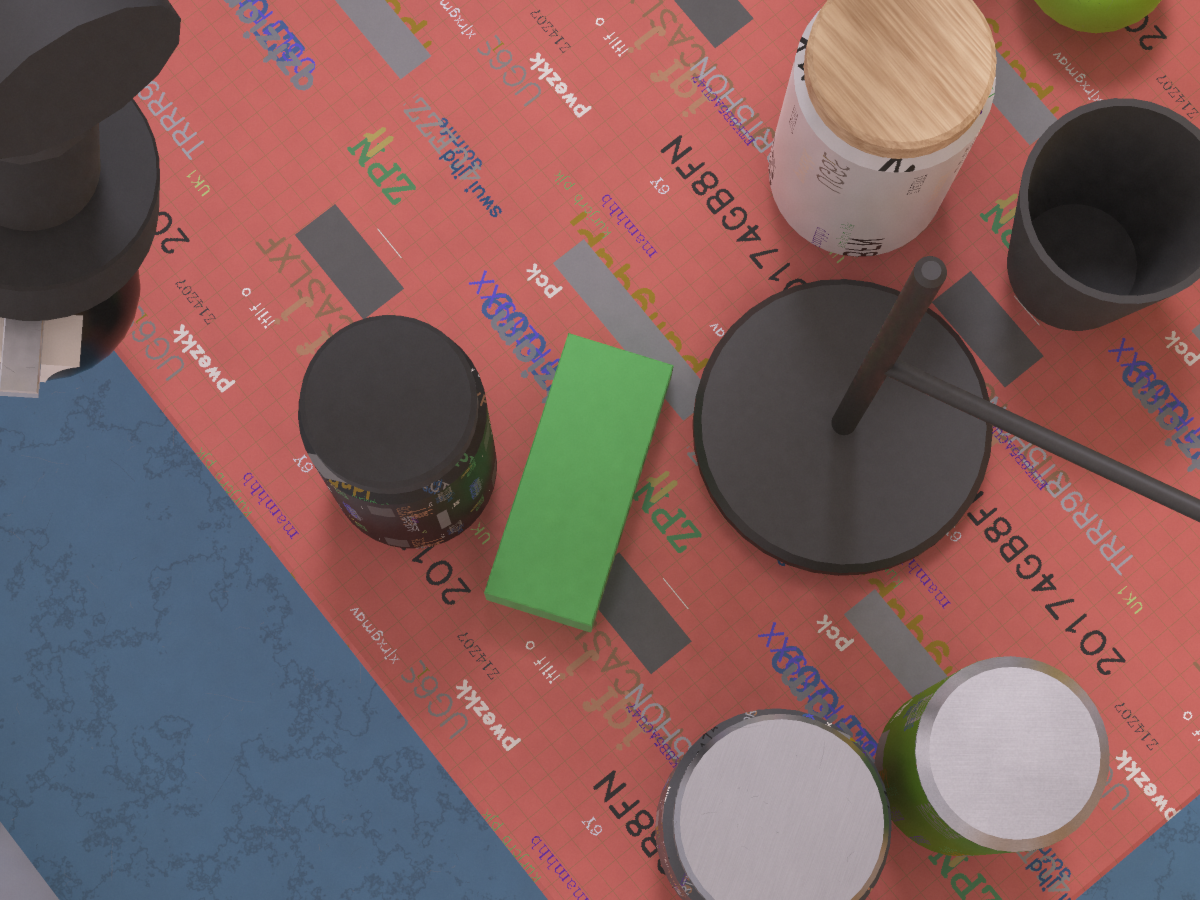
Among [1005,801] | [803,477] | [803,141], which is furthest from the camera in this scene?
[803,477]

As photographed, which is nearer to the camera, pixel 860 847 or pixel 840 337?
pixel 860 847

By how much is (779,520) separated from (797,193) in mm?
127

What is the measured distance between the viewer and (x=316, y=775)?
6.000 ft

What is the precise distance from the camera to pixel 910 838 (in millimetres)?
912

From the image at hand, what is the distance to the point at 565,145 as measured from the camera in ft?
3.174

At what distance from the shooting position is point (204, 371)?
3.114ft

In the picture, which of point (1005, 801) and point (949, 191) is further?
point (949, 191)

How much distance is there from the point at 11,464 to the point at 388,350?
112.8cm

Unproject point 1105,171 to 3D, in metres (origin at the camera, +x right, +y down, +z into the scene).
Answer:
(0.198, -0.109, 0.930)

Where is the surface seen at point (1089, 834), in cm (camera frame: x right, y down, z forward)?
(18.9, 14.9, 91.9)

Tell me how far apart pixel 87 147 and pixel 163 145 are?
0.815ft

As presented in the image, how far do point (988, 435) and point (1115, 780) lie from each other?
14.3 cm

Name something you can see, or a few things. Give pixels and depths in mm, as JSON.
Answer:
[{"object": "cup", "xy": [1107, 214], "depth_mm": 960}, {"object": "block", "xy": [579, 482], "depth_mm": 918}]

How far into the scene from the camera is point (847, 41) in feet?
2.721

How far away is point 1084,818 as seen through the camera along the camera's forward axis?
802mm

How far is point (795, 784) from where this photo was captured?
0.816 m

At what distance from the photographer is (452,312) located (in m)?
0.954
